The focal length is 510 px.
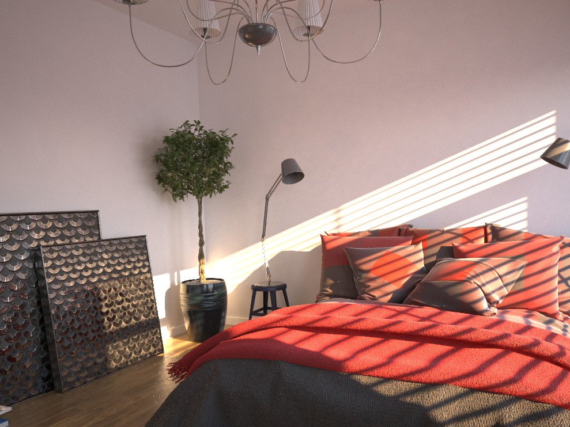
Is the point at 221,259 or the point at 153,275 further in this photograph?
the point at 221,259

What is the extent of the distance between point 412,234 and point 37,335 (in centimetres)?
287

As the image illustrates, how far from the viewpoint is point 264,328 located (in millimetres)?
2816

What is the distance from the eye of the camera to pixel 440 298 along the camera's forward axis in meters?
3.24

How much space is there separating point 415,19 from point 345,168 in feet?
4.45

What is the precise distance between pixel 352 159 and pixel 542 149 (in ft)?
5.02

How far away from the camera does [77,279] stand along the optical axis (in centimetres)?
369

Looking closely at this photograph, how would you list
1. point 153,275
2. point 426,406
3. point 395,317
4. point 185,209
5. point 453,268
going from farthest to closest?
point 185,209
point 153,275
point 453,268
point 395,317
point 426,406

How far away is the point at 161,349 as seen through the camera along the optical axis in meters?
4.32

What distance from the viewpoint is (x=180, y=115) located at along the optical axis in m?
5.09

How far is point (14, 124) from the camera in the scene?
3.52 metres

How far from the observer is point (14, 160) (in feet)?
11.5

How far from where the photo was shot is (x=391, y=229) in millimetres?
4262

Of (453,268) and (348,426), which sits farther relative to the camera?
(453,268)

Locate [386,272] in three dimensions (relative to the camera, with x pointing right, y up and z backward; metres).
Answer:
(0.73, -0.43, -3.65)

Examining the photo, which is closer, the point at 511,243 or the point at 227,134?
the point at 511,243

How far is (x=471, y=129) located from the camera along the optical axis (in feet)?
13.6

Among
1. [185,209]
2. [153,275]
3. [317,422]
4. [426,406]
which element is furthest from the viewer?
[185,209]

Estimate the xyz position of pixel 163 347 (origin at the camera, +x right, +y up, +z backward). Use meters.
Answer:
(-1.07, -1.19, -4.48)

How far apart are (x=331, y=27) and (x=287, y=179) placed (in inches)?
58.4

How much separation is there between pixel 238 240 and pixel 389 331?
2.93 meters

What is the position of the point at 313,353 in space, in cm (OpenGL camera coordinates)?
(14, -68, -243)

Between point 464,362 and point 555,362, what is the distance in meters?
0.38
